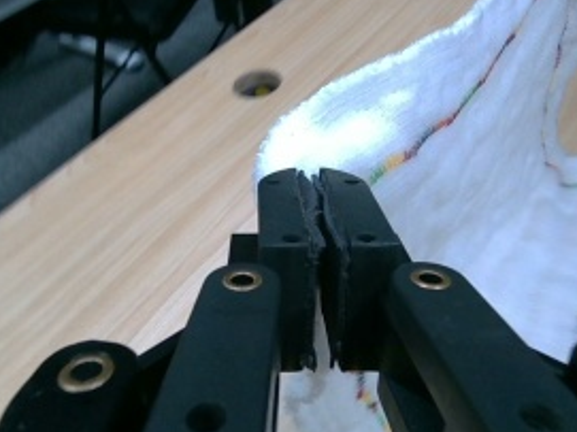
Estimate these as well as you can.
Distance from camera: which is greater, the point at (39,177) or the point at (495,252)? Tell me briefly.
the point at (39,177)
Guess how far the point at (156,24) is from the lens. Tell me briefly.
I'd estimate 114.6 cm.
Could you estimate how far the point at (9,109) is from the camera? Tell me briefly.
It's about 173.0 cm away.
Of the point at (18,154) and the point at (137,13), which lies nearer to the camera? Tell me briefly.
Closer: the point at (137,13)
